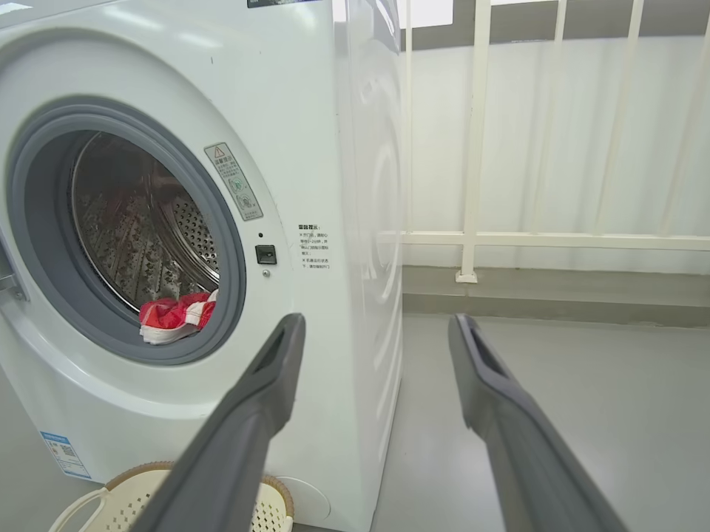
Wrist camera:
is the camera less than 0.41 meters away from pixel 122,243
no

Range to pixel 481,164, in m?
Around 1.05 meters.

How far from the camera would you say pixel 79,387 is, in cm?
That's 54 centimeters.

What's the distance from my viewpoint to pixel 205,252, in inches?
It's roughly 32 inches from the lens.

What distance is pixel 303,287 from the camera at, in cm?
It's about 39 centimeters away.

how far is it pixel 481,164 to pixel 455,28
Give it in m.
The distance is about 0.39 meters.

